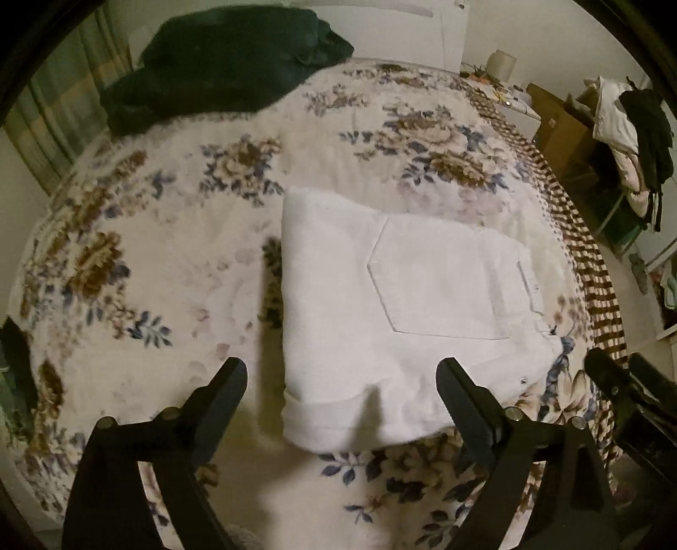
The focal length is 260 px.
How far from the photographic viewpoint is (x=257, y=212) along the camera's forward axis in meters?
0.363

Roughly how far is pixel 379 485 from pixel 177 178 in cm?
58.8

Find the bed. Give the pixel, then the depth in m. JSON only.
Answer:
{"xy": [127, 237], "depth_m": 0.336}

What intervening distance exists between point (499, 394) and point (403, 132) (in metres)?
0.536

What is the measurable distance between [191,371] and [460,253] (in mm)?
325

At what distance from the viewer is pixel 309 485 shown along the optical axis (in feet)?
0.704

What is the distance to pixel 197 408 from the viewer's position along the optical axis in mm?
72

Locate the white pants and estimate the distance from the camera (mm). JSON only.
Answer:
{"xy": [394, 305], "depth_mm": 186}

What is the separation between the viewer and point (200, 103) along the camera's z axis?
49.1cm

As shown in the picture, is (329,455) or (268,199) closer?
(329,455)

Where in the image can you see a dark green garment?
(220, 64)

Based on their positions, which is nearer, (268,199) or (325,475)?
(325,475)

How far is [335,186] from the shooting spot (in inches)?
15.52

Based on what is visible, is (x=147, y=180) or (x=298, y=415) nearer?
(x=298, y=415)

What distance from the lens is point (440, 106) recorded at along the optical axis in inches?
22.58

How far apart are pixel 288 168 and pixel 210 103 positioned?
39.0cm

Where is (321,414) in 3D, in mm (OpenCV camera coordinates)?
(-9, 74, 133)

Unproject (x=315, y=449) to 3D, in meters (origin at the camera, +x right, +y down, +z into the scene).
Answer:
(-0.014, 0.098, 0.128)

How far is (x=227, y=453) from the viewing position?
223mm

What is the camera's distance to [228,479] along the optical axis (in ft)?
0.686
